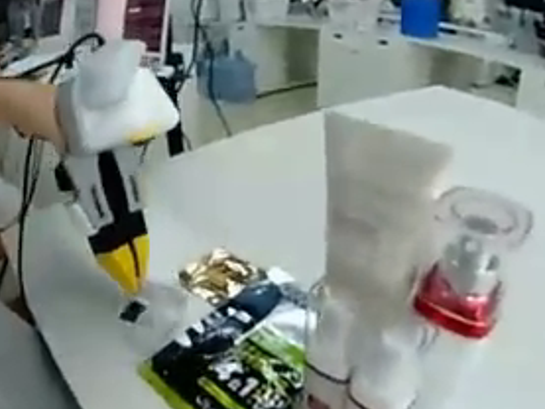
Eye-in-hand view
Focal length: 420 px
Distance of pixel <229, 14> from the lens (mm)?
3733 millimeters

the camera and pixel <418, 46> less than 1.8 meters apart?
no

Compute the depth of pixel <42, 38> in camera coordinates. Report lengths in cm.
137.4 centimeters

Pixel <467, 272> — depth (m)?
0.148 meters

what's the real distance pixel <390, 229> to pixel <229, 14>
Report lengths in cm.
405.9 centimeters

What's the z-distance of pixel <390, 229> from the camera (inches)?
6.6 inches

